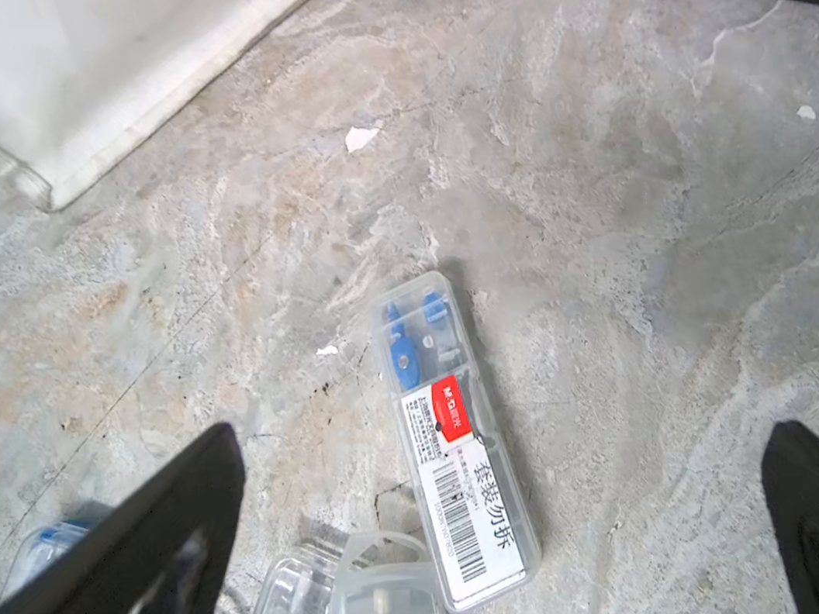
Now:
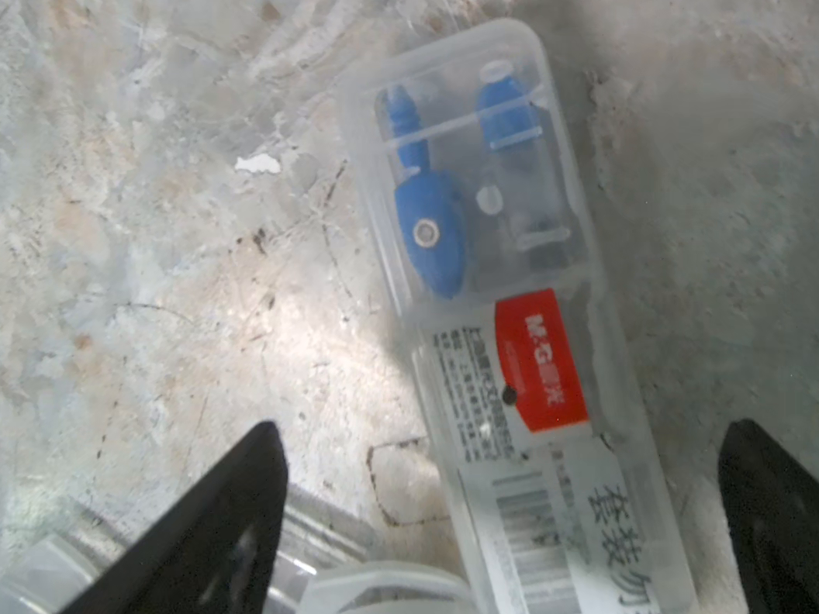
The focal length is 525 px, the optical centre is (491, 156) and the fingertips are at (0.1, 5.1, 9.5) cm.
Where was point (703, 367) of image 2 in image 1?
[530, 417]
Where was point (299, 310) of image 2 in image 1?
[343, 422]
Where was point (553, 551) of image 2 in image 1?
[461, 502]
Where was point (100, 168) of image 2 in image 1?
[249, 364]
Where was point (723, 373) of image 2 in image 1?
[538, 418]
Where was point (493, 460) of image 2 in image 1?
[433, 460]
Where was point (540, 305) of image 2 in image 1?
[449, 382]
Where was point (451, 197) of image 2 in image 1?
[413, 345]
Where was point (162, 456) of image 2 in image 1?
[262, 527]
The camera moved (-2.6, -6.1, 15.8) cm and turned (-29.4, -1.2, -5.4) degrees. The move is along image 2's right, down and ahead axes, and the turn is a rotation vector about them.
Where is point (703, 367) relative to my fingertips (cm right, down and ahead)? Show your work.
In image 1: (530, 417)
Lens distortion: small
Without the rotation = (530, 417) rotated by (29.4, 1.2, 5.4) degrees = (527, 132)
Disparity in y = 132 − 367 = -235 px
Pixels from centre = 132 − 156 = -24 px
Depth = (focal length × move down − pixels from centre × move ahead) / disparity = (525 × (-6.1) − (-24) × 15.8) / (-235) = (-3202.5 − (-379.2)) / (-235) = -2823.3 / (-235) = 12.0 cm
Right of the camera ≈ 4.8 cm
Down from the camera ≈ 4.5 cm
Offset = (right, down, depth) − fingertips = (4.8, 4.5, 12.0) − (0.1, 5.1, 9.5) = (4.7, -0.6, 2.5) cm
Between the fingers? no
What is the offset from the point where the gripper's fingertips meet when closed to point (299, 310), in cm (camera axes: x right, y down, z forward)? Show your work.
In image 1: (343, 422)
Lens distortion: small, but non-square pixels can throw off triangulation
Depth ≈ 12.5 cm
Right of the camera ≈ -4.6 cm
Down from the camera ≈ 3.4 cm
Offset = (right, down, depth) − fingertips = (-4.6, 3.4, 12.5) − (0.1, 5.1, 9.5) = (-4.7, -1.7, 3.0) cm
Between the fingers? no
